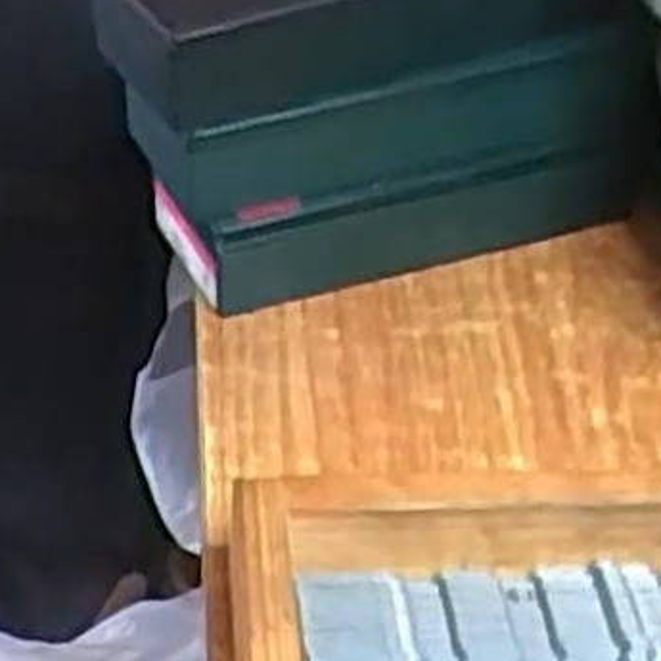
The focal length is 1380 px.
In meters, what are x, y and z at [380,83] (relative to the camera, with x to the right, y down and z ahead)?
(0.014, -0.073, 0.425)

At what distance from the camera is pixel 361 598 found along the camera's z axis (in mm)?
334

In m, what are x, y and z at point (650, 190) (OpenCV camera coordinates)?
(0.104, -0.045, 0.476)

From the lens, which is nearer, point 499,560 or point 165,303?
point 499,560

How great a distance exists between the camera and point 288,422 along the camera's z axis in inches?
15.73

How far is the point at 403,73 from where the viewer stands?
0.428 m

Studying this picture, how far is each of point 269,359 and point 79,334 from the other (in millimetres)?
408

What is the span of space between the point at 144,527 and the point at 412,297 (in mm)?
434

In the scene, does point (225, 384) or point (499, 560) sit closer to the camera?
point (499, 560)

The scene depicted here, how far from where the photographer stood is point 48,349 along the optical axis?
819 millimetres

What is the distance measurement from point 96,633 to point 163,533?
107 mm

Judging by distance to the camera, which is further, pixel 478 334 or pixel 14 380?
pixel 14 380

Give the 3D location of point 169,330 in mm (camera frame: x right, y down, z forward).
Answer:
(-93, 0, 799)

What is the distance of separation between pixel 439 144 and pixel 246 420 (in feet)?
0.362

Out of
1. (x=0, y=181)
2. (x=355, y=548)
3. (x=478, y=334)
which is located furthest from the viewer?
(x=0, y=181)

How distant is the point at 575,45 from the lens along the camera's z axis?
17.65 inches

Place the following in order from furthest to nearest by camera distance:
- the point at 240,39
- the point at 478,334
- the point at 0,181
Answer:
the point at 0,181 → the point at 478,334 → the point at 240,39

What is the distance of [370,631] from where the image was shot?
0.327m

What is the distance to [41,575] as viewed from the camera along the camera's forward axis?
84.0 cm

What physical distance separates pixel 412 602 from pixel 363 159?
0.157 m

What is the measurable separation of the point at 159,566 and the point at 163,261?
7.54 inches

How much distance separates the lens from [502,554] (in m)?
0.342

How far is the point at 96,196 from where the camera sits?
771 millimetres
